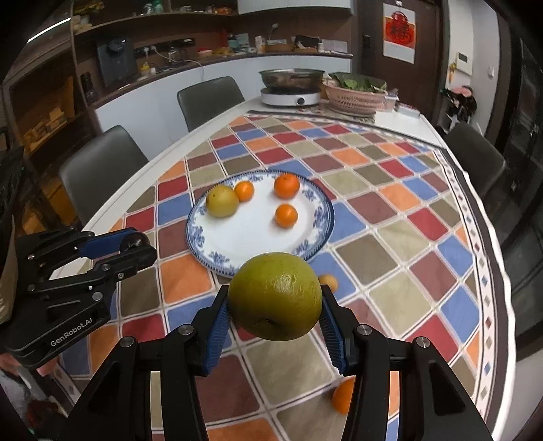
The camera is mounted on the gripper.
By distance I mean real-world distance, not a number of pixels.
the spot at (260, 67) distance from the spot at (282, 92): 132.6 cm
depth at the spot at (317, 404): 14.9 cm
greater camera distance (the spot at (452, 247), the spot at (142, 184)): The spot at (142, 184)
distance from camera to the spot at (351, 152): 44.0 cm
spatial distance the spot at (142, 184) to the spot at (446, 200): 68.5 cm
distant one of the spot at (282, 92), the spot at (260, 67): The spot at (260, 67)
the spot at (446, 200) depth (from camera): 32.4 cm
